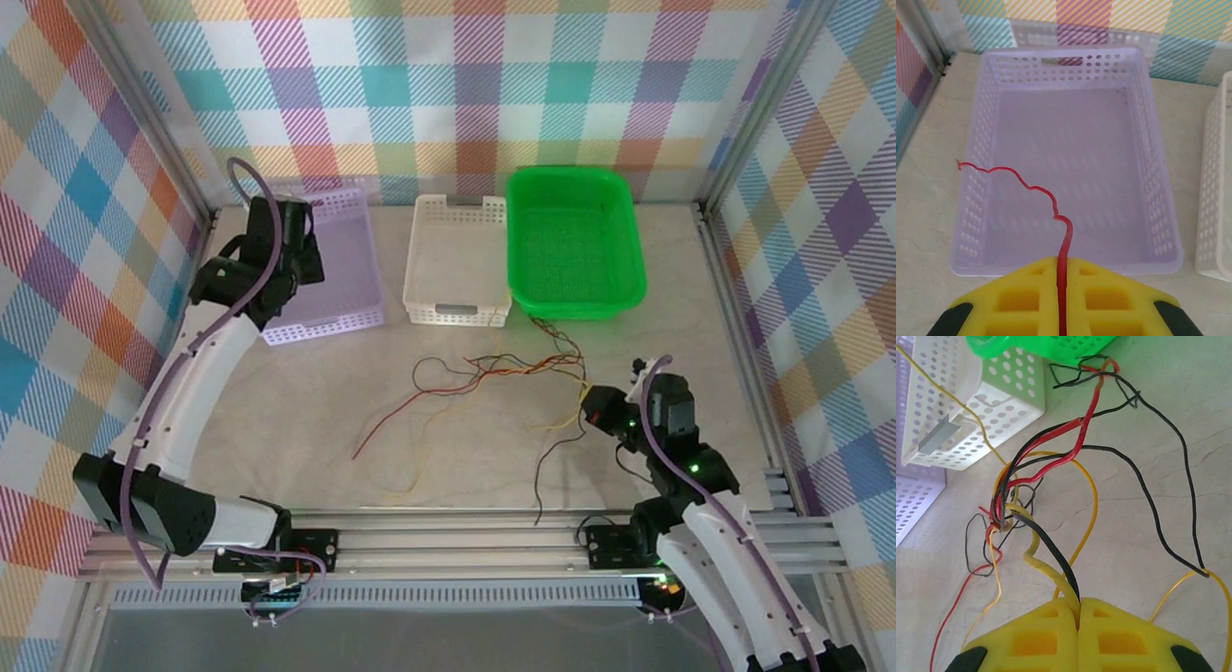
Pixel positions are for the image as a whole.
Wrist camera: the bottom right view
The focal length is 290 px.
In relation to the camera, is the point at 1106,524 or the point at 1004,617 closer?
the point at 1106,524

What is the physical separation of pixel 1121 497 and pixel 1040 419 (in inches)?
5.71

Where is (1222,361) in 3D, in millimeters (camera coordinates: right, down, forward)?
(104, -93, 187)

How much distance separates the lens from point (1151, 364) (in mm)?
228

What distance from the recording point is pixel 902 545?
588mm

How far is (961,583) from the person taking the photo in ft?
1.274

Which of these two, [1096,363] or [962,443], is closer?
[1096,363]

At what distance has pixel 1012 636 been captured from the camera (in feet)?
0.226

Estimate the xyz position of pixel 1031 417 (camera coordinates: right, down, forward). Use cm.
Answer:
(-3.4, -9.3, 31.7)

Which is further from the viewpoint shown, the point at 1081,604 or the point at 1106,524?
the point at 1106,524

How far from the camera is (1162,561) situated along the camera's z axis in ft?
0.638

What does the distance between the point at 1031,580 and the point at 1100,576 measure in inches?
3.39

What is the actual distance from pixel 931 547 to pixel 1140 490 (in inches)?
15.31

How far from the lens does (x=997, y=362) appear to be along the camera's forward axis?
0.890 feet

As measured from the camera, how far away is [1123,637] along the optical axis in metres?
0.071

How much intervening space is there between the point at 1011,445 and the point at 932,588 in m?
0.259

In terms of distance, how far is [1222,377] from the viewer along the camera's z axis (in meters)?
0.185
